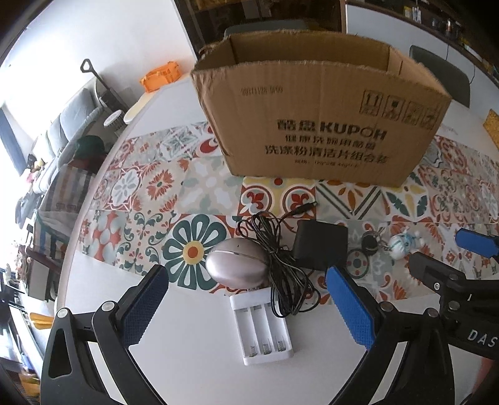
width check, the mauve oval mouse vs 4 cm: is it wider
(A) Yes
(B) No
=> (A) Yes
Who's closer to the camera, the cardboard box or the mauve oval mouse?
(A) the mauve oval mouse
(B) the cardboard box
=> (B) the cardboard box
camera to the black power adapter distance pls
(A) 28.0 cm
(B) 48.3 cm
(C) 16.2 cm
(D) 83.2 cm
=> (C) 16.2 cm
